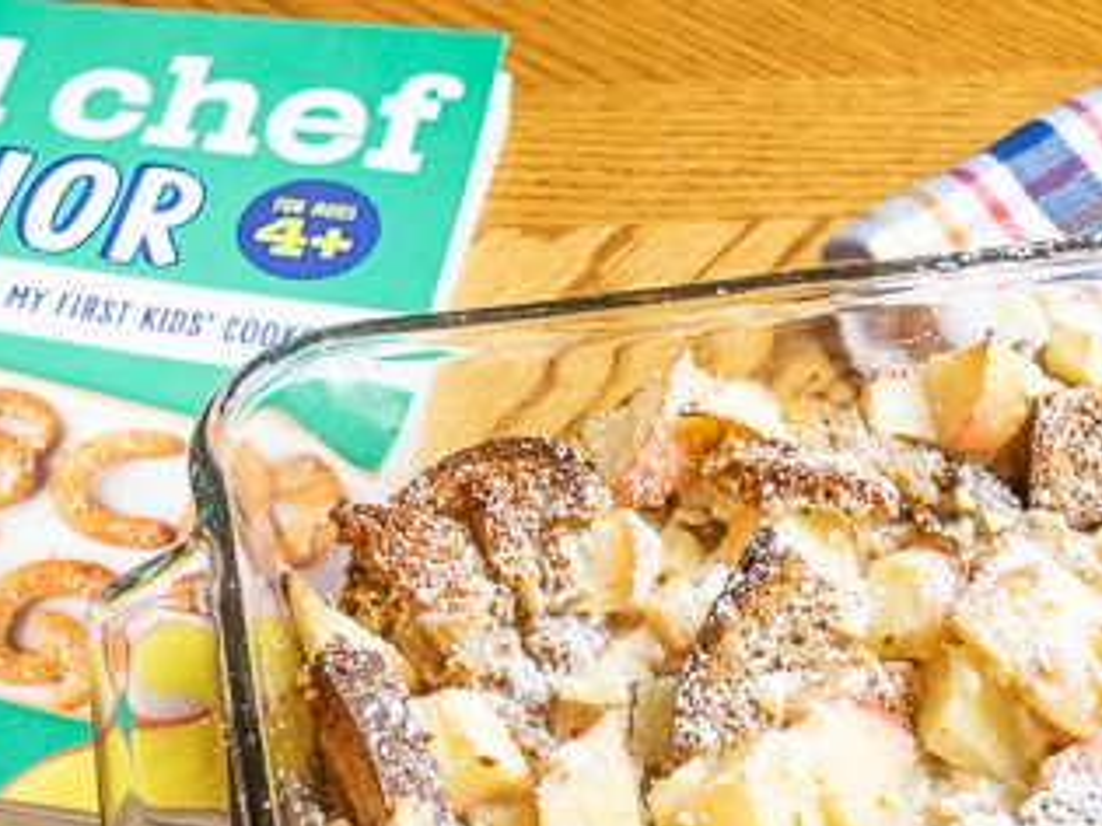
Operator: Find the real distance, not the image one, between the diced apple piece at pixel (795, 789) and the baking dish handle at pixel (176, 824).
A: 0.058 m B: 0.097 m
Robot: B
